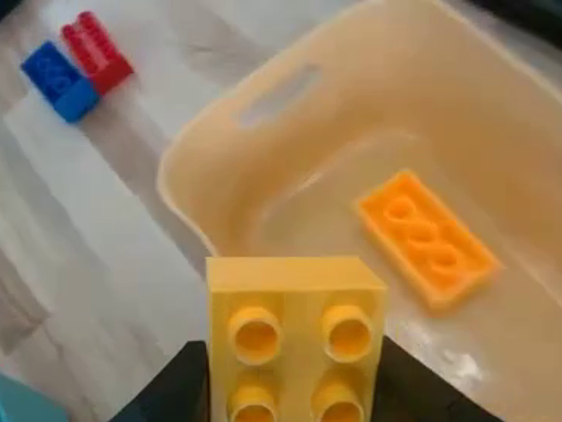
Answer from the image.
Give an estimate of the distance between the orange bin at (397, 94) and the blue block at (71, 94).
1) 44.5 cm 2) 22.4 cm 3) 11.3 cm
2) 22.4 cm
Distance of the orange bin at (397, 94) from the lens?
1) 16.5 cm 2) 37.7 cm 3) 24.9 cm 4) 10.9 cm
3) 24.9 cm
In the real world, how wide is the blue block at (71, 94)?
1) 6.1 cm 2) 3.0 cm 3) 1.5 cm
2) 3.0 cm
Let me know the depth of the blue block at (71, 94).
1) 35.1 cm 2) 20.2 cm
1) 35.1 cm
